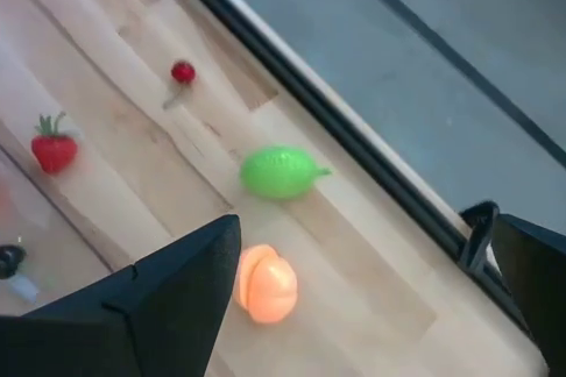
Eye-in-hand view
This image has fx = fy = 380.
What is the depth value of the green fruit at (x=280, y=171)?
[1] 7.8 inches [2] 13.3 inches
[2] 13.3 inches
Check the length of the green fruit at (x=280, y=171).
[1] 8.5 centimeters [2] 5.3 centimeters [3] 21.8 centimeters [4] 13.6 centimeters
[1] 8.5 centimeters
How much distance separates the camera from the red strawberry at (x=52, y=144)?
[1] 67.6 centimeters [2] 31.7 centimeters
[2] 31.7 centimeters
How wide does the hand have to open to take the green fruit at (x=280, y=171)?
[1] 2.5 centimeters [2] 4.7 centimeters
[2] 4.7 centimeters
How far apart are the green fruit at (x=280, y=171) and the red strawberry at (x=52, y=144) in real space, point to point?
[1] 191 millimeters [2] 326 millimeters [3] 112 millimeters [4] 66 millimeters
[1] 191 millimeters
